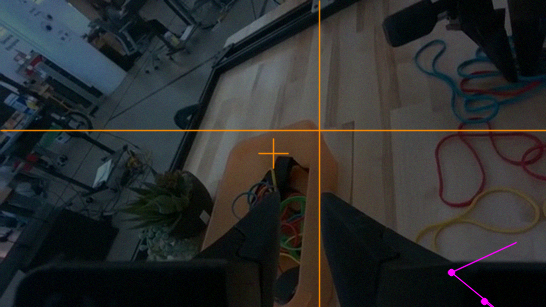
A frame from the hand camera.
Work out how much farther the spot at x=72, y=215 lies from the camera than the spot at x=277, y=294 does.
About 2.01 m.
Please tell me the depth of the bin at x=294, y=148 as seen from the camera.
About 0.33 m.
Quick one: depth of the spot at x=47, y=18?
About 3.81 m.
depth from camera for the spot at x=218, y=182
About 0.46 m.
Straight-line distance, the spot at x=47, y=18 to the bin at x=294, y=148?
About 5.10 m.
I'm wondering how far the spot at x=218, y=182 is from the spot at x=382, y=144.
About 0.27 m.
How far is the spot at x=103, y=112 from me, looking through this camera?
About 4.65 m.
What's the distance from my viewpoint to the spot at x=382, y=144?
About 0.31 m.
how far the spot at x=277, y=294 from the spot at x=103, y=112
About 5.37 m.
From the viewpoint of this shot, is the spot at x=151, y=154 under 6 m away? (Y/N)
Y.
